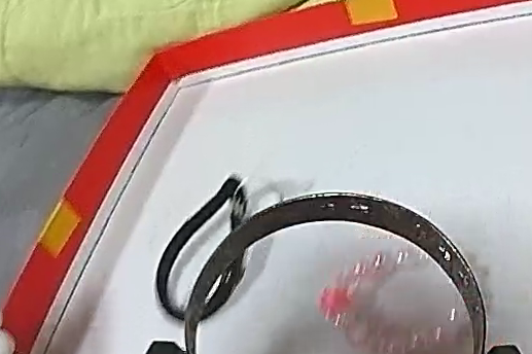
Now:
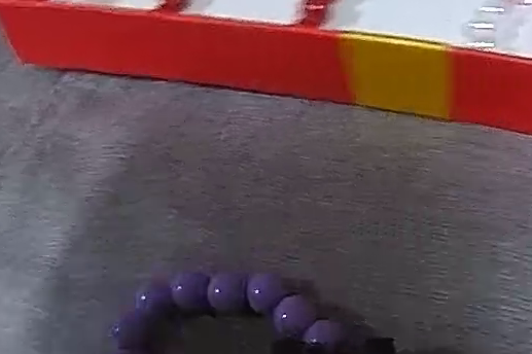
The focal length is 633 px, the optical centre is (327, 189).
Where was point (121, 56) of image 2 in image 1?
out of view
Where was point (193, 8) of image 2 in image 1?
out of view
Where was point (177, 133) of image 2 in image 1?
out of view
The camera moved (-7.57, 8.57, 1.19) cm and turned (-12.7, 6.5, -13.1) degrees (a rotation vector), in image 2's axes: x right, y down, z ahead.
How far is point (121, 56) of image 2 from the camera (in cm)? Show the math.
In image 1: out of view, so can't triangulate
Depth ≈ 18.0 cm
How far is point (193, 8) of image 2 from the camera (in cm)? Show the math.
In image 1: out of view, so can't triangulate
Depth ≈ 19.7 cm
